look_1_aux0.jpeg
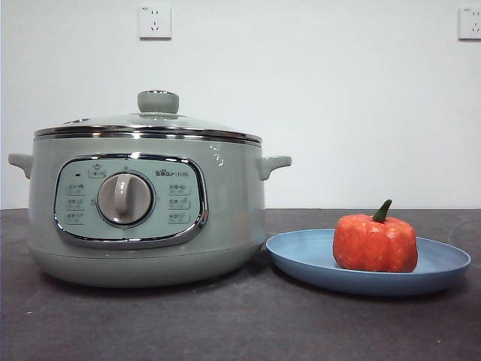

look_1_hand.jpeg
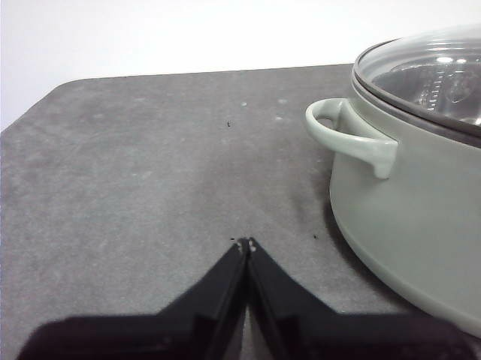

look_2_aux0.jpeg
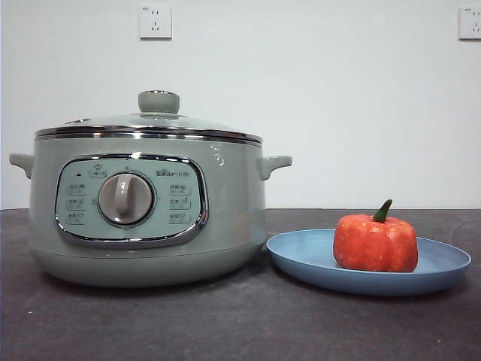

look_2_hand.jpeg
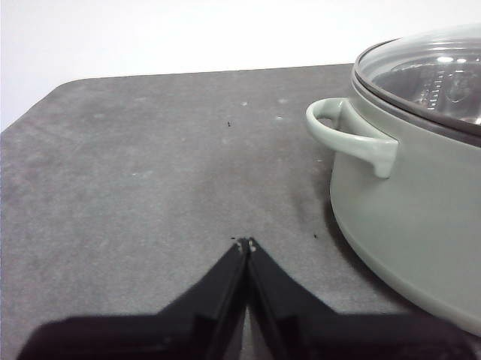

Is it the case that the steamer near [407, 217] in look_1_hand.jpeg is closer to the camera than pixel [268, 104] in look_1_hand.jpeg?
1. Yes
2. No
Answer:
1
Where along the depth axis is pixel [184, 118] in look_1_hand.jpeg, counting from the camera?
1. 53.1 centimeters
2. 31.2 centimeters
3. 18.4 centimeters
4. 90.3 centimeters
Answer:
1
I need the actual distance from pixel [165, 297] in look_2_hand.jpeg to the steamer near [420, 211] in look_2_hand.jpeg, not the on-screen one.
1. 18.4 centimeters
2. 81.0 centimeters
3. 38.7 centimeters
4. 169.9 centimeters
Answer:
1
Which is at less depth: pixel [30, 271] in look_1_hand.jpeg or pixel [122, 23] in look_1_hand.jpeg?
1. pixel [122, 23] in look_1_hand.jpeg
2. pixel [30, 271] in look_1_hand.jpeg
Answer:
2
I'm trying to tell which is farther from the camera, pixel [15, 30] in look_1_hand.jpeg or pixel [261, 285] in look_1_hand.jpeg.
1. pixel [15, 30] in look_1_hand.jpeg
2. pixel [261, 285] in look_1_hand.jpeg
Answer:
1
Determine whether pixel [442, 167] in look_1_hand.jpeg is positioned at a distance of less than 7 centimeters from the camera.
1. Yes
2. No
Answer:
2
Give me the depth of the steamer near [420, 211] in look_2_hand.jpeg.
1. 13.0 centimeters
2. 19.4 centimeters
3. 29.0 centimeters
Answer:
2
